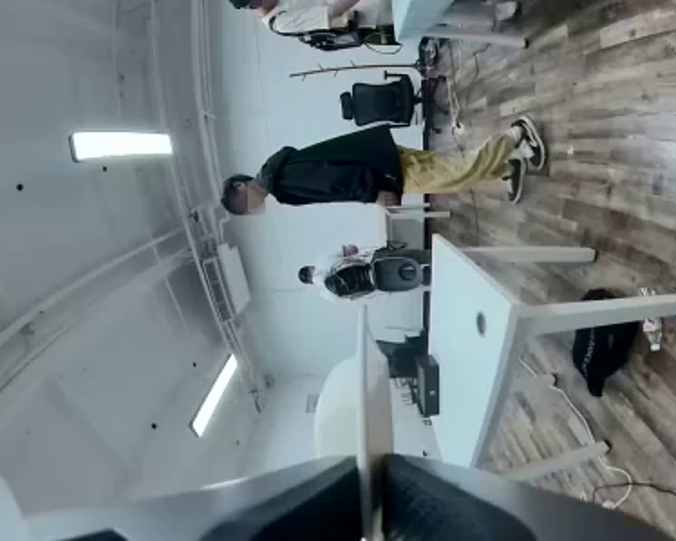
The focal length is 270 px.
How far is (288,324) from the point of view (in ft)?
14.798

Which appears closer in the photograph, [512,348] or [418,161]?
[512,348]

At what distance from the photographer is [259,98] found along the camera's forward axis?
135.00 inches

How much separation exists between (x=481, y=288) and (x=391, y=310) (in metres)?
3.793

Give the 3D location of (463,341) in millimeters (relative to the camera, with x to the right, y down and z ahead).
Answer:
(364, 197, 718)

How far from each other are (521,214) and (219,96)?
392.6 cm

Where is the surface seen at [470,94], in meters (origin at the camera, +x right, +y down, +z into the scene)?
(1.061, -1.535, 2.031)

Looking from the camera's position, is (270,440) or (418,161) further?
(270,440)

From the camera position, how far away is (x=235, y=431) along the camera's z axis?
3.562 meters

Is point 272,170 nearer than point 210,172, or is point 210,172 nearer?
point 272,170

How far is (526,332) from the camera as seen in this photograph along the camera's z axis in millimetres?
477

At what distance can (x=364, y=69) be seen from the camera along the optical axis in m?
3.172

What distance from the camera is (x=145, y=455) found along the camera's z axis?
82.32 inches

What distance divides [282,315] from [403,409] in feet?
8.115

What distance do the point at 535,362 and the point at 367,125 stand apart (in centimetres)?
327.0

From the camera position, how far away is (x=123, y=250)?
264.4cm

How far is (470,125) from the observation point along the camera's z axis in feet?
6.979

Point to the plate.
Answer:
(367, 386)
